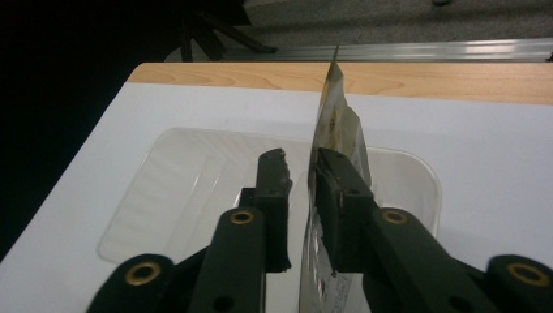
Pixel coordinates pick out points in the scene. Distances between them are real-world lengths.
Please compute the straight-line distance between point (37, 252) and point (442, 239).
52 centimeters

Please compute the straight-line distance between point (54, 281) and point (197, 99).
31 centimeters

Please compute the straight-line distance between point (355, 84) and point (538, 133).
17 centimeters

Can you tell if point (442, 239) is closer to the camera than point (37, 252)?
Yes

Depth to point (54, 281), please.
37 centimeters

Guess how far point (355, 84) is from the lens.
34 centimeters

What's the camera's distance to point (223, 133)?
23 centimeters

